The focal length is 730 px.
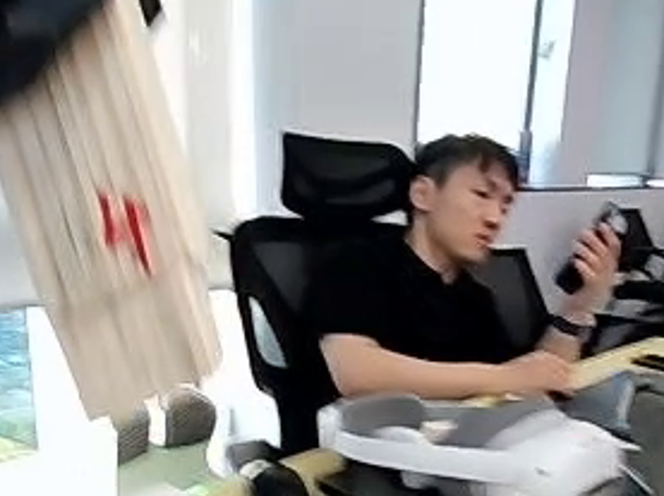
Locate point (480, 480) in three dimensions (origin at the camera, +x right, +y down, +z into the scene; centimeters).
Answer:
(13.5, 21.0, 64.3)

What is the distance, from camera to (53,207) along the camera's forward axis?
0.629 ft

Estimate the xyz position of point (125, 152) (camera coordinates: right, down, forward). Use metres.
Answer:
(-0.053, -0.024, 0.188)

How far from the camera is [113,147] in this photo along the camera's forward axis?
18.8cm

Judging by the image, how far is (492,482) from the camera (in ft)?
2.103

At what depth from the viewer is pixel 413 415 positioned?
0.835 meters

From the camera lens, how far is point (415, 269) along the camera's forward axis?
1333 mm

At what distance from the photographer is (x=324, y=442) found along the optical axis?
77.9 cm

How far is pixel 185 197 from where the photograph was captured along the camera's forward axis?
0.192 metres

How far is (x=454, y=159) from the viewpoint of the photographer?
1374 millimetres

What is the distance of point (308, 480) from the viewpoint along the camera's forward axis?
2.558 ft
